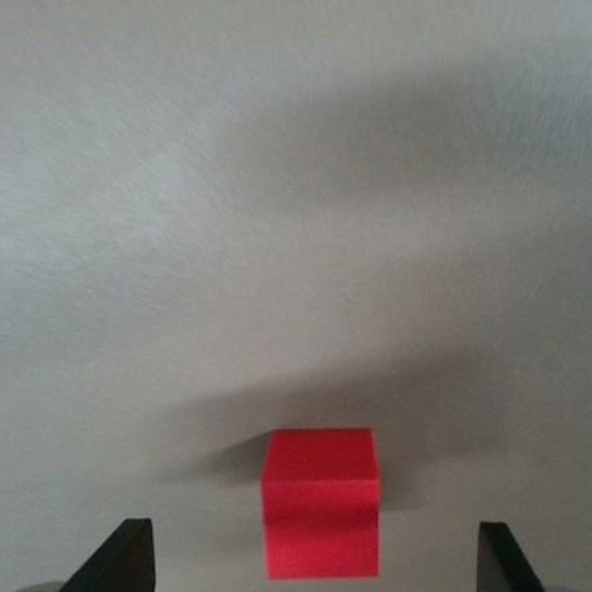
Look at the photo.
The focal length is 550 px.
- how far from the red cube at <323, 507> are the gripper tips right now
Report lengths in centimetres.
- Approx. 2 centimetres.
